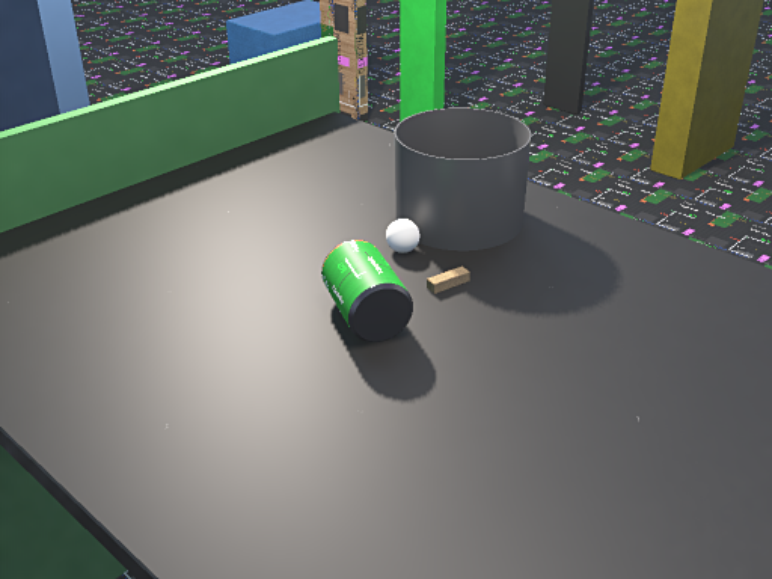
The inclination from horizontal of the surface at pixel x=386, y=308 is 90°.
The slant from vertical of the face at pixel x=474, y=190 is 1°.
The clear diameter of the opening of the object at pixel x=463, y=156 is 17.2 centimeters.
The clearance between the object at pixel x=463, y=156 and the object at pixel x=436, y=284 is 6.2 centimeters.
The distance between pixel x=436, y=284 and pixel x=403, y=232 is 9.8 centimeters.
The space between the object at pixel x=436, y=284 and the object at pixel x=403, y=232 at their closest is 7.1 centimeters.
